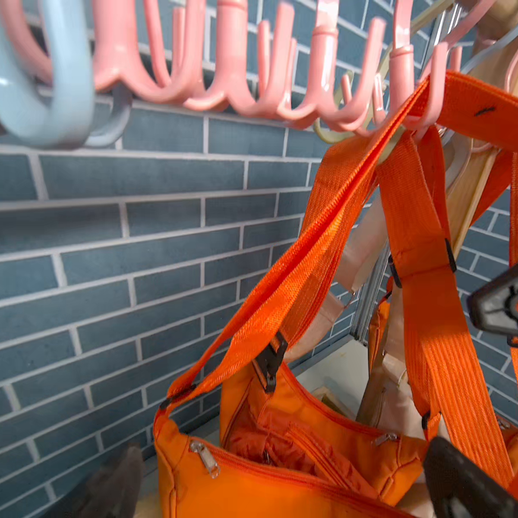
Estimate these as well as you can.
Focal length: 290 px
### teleop check: sideways distance from claw to the orange bag @ (237, 489)? Report lengths in cm. Round it. Return JSON. Count right as positive.
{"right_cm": -4}

### Would a 4 cm advance of the TCP along its approach vector fall short of the orange bag @ (237, 489)? Return JSON.
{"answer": true}

